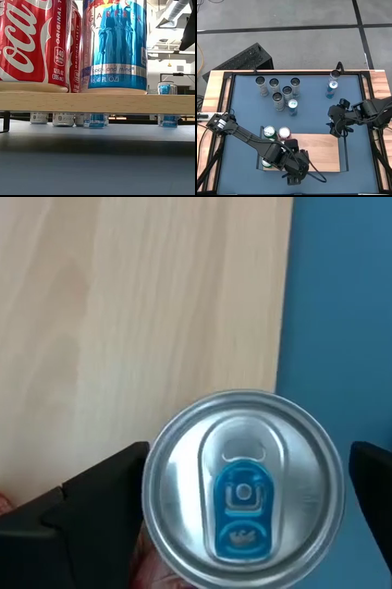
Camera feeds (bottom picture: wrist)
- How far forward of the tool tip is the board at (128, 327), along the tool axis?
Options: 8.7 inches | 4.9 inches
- 4.9 inches
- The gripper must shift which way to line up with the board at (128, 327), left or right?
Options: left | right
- left
